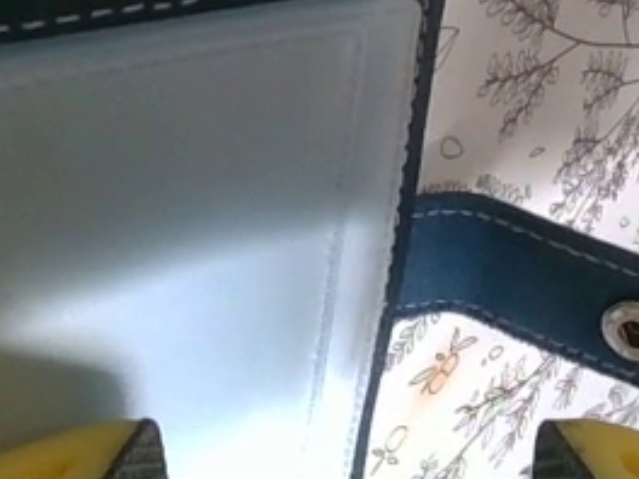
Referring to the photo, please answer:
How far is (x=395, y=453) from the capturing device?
17.9 centimetres

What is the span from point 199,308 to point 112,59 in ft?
0.102

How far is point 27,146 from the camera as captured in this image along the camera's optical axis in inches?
3.07

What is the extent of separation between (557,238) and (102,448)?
0.235 ft

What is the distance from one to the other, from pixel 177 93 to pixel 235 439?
0.162ft

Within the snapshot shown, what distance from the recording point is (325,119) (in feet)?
0.329

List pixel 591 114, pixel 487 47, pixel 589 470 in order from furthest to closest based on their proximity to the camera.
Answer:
pixel 591 114
pixel 487 47
pixel 589 470

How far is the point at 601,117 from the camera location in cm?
18.5

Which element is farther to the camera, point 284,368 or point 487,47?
point 487,47

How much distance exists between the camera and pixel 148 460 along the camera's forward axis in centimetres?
9.0

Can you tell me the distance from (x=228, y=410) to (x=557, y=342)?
0.167 feet

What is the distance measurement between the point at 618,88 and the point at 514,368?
2.48 inches

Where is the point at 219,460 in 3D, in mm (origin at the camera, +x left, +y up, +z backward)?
(12, -26, -118)

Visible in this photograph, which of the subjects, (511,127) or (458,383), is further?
(458,383)

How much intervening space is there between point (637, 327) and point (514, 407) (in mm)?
85

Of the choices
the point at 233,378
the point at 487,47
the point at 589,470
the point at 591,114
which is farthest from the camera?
the point at 591,114

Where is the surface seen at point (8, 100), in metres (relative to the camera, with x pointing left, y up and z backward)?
(0.025, 0.011, -0.075)

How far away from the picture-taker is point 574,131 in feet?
0.586

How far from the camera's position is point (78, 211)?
0.276ft

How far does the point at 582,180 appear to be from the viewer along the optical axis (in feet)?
0.625

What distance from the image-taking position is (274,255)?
10.5cm

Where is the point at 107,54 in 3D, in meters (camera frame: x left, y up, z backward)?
(0.018, 0.016, -0.079)
